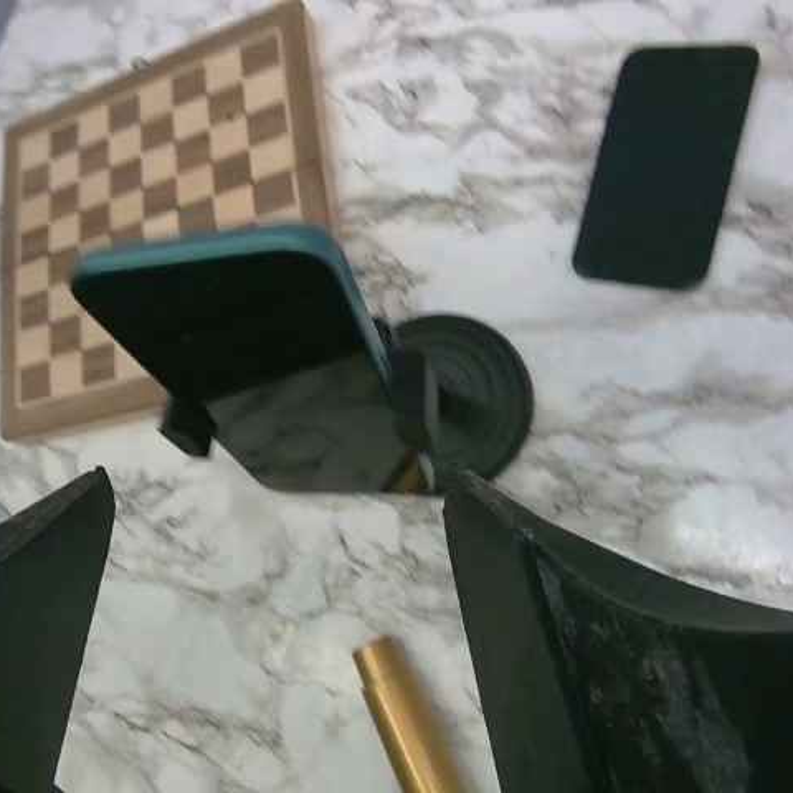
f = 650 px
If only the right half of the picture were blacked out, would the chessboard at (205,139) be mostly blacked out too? no
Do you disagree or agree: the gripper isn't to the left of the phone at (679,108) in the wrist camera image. disagree
